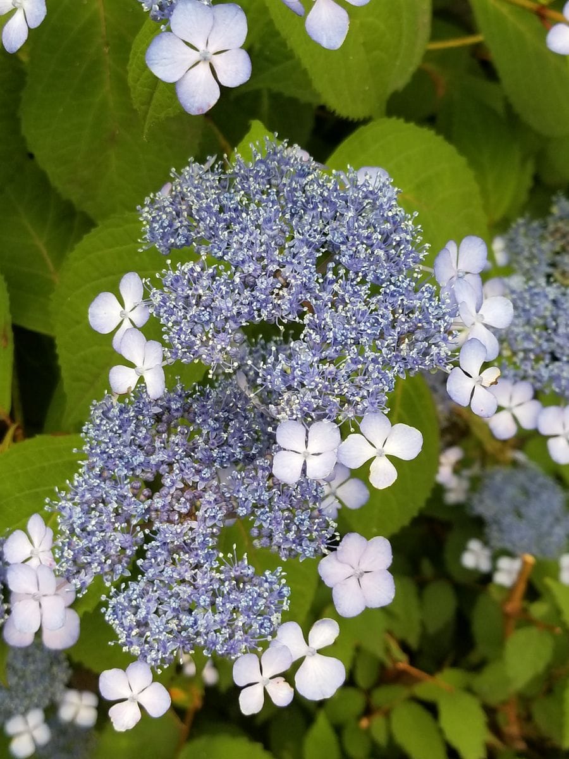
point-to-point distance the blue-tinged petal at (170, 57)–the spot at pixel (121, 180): 12.3 centimetres.
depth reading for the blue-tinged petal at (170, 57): 32.6 centimetres.
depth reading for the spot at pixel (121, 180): 44.4 centimetres.
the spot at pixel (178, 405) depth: 36.0 centimetres.
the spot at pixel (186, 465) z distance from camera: 34.9 centimetres.
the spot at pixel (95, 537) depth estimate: 34.7 centimetres.
